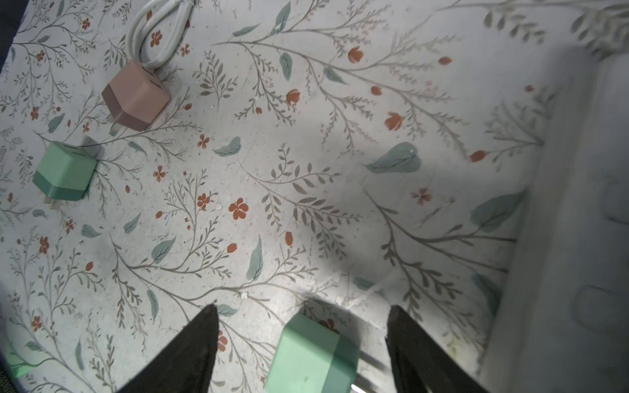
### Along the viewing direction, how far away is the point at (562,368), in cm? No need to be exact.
Around 9 centimeters.

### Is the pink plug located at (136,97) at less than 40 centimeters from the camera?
yes

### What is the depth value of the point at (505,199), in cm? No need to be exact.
Roughly 13 centimeters.

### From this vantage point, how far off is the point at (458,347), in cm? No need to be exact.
Somewhere near 12 centimeters.

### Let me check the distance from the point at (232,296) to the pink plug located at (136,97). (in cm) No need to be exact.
roughly 18 centimeters

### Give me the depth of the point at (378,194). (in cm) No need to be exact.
Around 15 centimeters.

